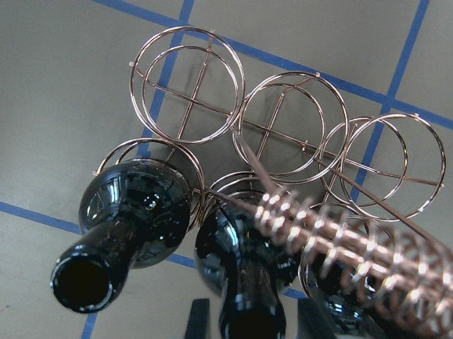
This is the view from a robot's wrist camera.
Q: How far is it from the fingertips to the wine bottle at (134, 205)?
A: ~3.8 inches
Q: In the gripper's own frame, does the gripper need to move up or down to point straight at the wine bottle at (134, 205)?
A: up
